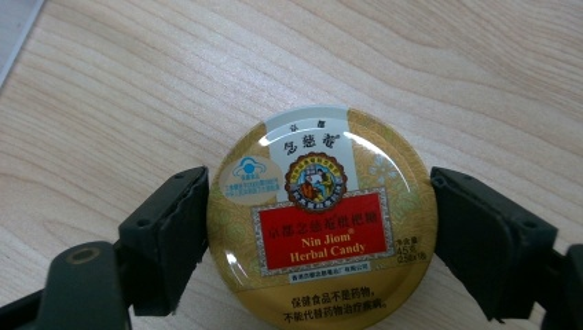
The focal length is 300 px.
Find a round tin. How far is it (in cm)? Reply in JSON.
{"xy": [322, 220], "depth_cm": 7.6}
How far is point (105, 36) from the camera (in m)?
0.114
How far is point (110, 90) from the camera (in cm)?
11.4
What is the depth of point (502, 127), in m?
0.114
